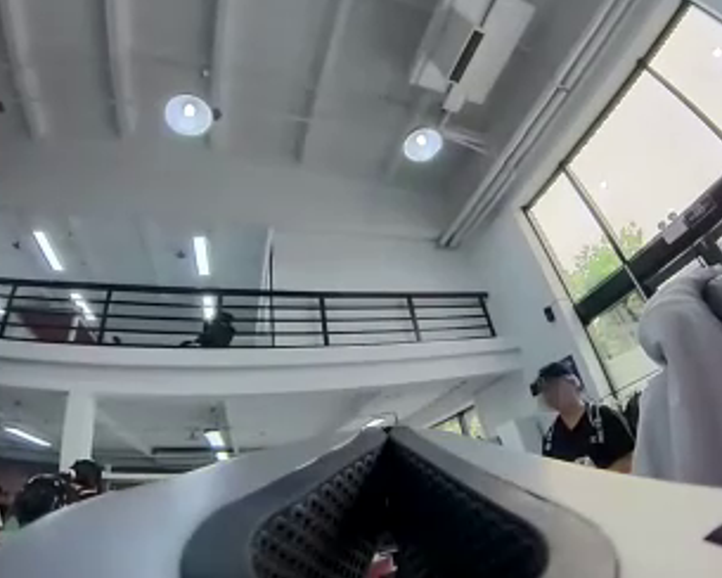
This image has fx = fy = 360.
Say the depth of the spot at pixel x=155, y=126. Measure in m. Roughly is fine. -> 4.9m
Where along the depth axis is the spot at pixel x=460, y=358, counting from the camera (m)? Roughly is fine. -> 5.0m
Which one is closer to the lens, the spot at pixel x=361, y=46 or the spot at pixel x=529, y=254, in this image? -> the spot at pixel x=361, y=46
